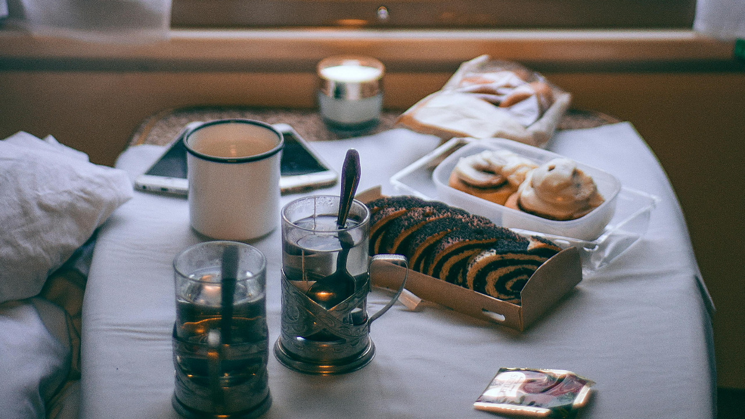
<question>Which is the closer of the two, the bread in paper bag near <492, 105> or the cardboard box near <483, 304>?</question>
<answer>cardboard box</answer>
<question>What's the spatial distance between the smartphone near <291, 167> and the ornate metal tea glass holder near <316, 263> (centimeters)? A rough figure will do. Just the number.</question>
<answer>26</answer>
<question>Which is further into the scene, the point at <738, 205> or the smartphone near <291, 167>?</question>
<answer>point at <738, 205></answer>
